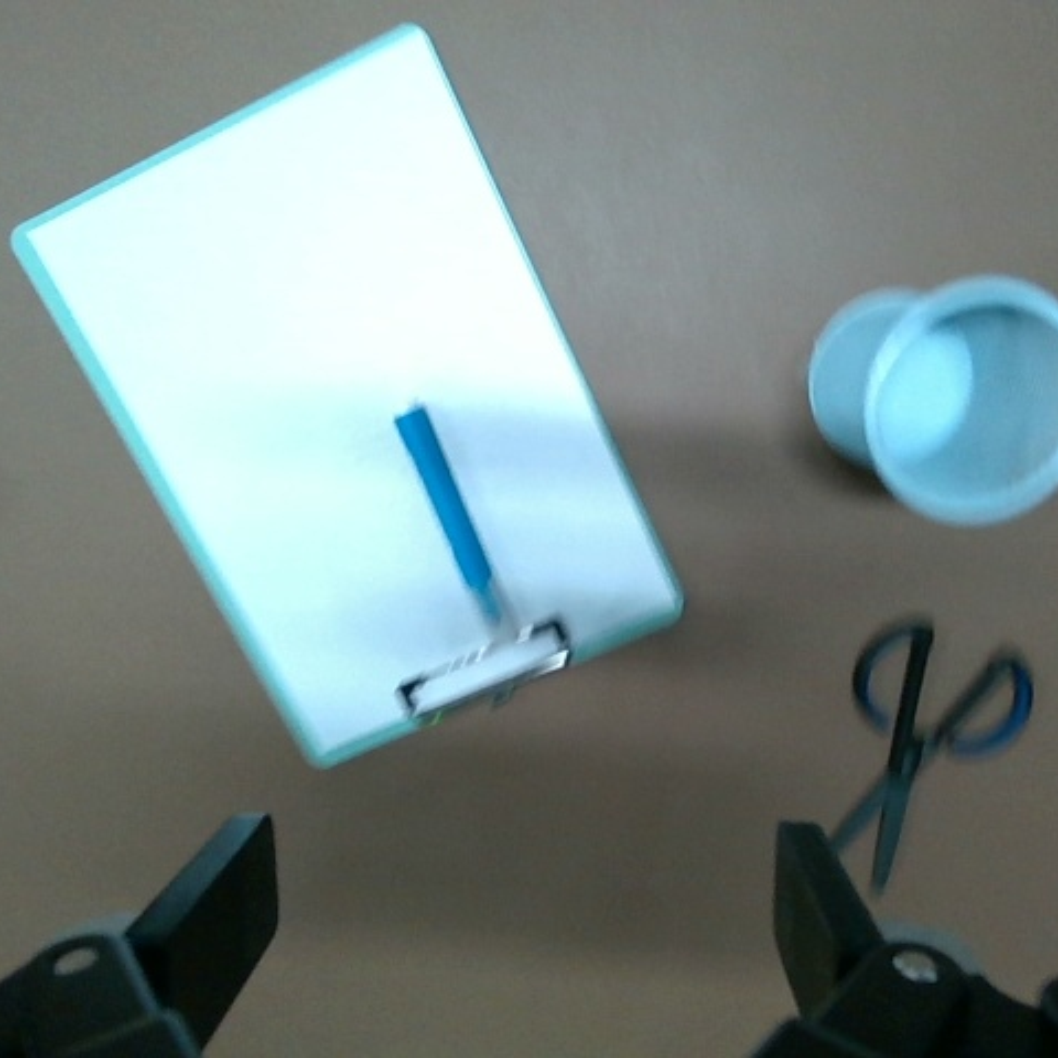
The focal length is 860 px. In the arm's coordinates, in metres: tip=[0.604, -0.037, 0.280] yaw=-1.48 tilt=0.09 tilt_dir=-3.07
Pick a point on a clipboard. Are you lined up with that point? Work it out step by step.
Clipboard: pixel (342, 419)
Spot straight below the gripper: (563, 535)
Offset right in the image ≈ -0.109 m
Offset up in the image ≈ 0.060 m
Image right, in the arm's axes = (cos(yaw), sin(yaw)) = (cos(-1.48), sin(-1.48)) = (0.091, -0.996)
Image up, in the arm's axes = (-sin(yaw), cos(yaw)) = (0.996, 0.091)
Move = offset right × image right + offset up × image up = -0.109 × (0.091, -0.996) + 0.060 × (0.996, 0.091) = (0.050, 0.114) m
Goal = tip + move = (0.604, -0.037) + (0.050, 0.114) = (0.654, 0.077) m
Length of the move = √(0.050² + 0.114²) = 0.124 m
Lined up (within 0.02 m)? 0.124 ≥ 0.02, so no
